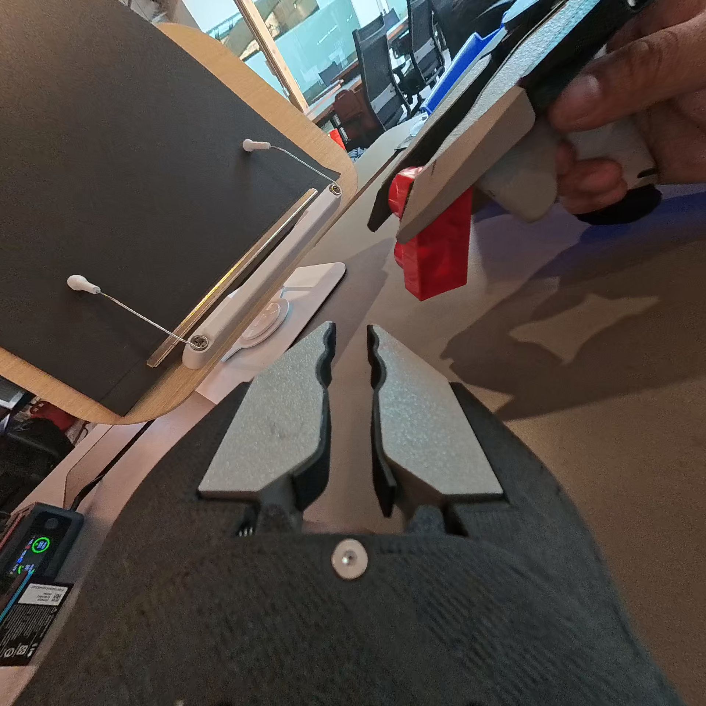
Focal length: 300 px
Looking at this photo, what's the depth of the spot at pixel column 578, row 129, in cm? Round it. 12 cm
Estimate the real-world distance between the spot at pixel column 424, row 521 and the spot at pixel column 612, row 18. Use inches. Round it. 6 in
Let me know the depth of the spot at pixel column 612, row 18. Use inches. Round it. 4 in
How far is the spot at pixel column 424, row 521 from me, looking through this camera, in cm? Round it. 6 cm
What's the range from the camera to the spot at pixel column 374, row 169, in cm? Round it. 58 cm
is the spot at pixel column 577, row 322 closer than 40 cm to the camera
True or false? True
